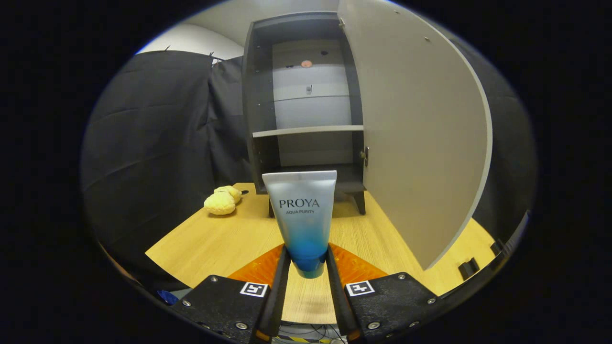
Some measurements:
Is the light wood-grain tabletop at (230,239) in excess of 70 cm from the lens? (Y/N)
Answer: N.
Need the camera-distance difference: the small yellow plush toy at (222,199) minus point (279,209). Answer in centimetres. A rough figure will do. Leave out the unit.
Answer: 44
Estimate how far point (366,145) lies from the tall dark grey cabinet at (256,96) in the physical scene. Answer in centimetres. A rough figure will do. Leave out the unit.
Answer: 40
